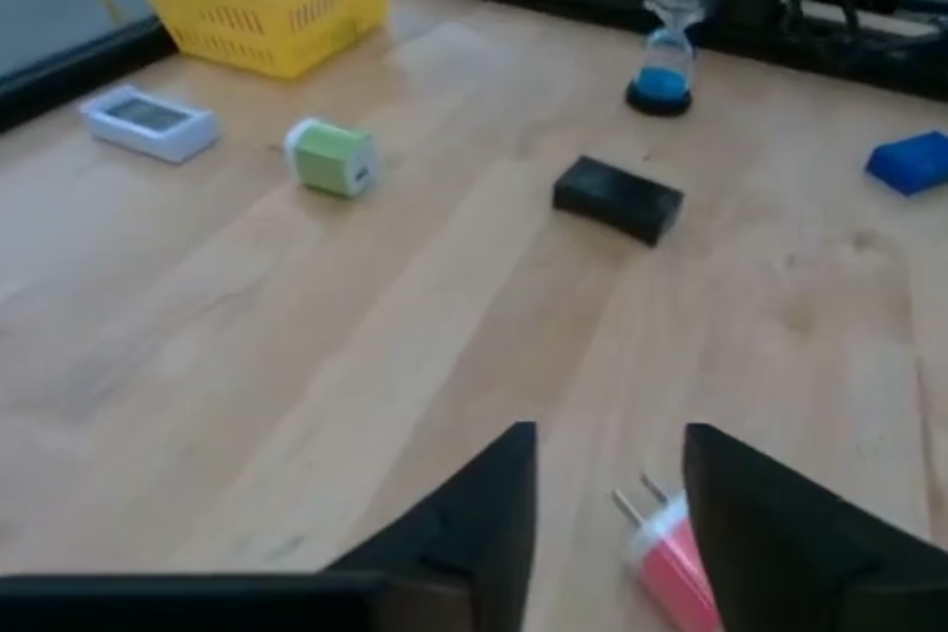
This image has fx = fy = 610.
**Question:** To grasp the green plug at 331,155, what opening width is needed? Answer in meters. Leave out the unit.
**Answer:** 0.04

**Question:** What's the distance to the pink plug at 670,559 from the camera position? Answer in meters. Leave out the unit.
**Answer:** 0.17

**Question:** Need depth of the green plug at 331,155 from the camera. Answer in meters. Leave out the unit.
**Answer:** 0.30

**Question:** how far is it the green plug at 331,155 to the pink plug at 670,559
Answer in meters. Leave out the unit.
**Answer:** 0.25

